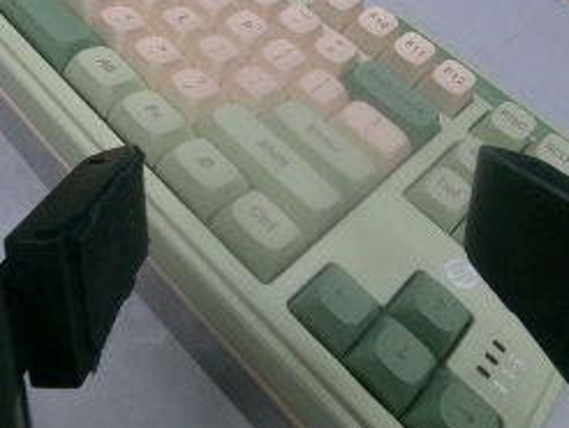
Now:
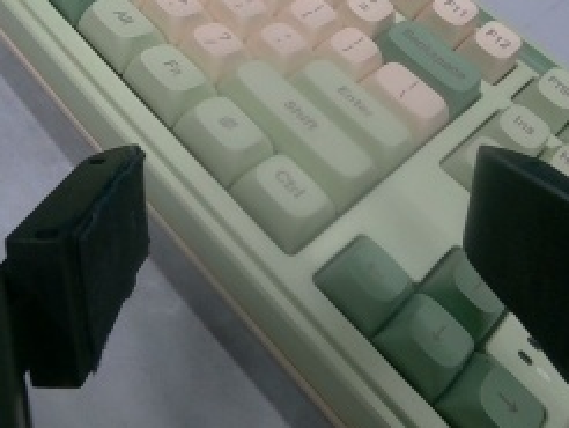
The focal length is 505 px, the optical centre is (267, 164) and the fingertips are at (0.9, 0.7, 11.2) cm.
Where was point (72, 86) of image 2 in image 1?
[60, 131]
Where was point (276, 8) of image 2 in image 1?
[249, 52]
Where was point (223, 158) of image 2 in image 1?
[202, 195]
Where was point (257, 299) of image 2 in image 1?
[236, 326]
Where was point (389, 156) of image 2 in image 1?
[356, 188]
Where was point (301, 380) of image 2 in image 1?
[278, 401]
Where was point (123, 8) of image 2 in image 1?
[106, 56]
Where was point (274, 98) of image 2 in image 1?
[248, 137]
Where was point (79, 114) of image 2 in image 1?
[65, 155]
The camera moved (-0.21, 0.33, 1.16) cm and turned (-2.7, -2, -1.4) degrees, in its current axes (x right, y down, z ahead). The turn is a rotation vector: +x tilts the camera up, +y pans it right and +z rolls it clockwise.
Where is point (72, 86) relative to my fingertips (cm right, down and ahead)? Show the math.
Same point in image 1: (60, 131)
Lens distortion: small
With the camera's turn undone = (60, 131) rotated by (2.7, 2, 1.4) degrees = (81, 103)
Parallax in y = 103 − 86 = 17 px
Pixels from centre = 103 − 164 = -61 px
Depth = (focal length × move down − pixels from centre × move ahead) / parallax = (505 × 0.33 − (-61) × 1.16) / 17 = (166.65 − (-70.76)) / 17 = 237.41 / 17 = 14.0 cm
Right of the camera = (x − centre x) × depth / focal length = (72 − 267) × 14.0 / 505 = -5.4 cm
Down from the camera = (y − centre y) × depth / focal length = (86 − 164) × 14.0 / 505 = -2.2 cm
From the fingertips = (right, down, depth) − fingertips = (-5.4, -2.2, 14.0) − (0.9, 0.7, 11.2) = (-6.3, -2.9, 2.8) cm
Would closing now pinch that exact spot? no
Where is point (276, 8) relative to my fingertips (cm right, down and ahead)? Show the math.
Same point in image 1: (249, 52)
Lens distortion: small
With the camera's turn undone = (249, 52) rotated by (2.7, 2, 1.4) degrees = (270, 27)
Parallax in y = 27 − 8 = 19 px
Pixels from centre = 27 − 164 = -137 px
Depth = (focal length × move down − pixels from centre × move ahead) / parallax = (505 × 0.33 − (-137) × 1.16) / 19 = (166.65 − (-158.92)) / 19 = 325.57 / 19 = 17.1 cm
Right of the camera = (x − centre x) × depth / focal length = (276 − 267) × 17.1 / 505 = 0.3 cm
Down from the camera = (y − centre y) × depth / focal length = (8 − 164) × 17.1 / 505 = -5.3 cm
From the fingertips = (right, down, depth) − fingertips = (0.3, -5.3, 17.1) − (0.9, 0.7, 11.2) = (-0.6, -6.0, 5.9) cm
Would closing now pinch that exact spot? no
